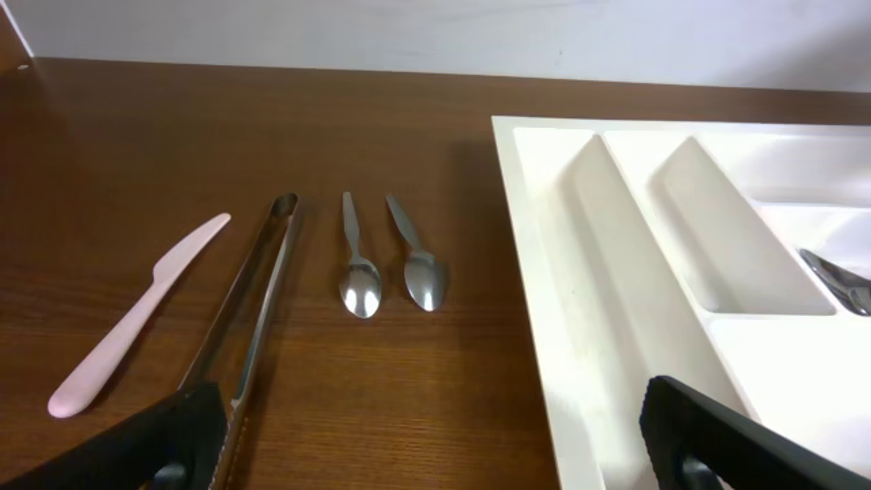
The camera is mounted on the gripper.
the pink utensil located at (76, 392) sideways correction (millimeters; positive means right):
-195
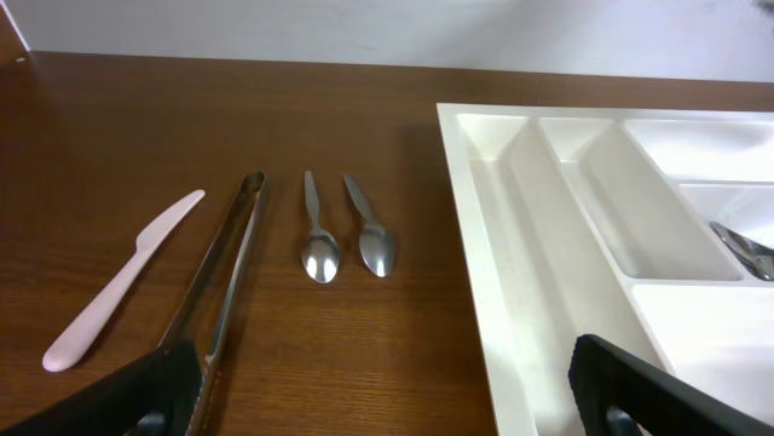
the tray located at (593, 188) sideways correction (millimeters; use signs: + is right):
199
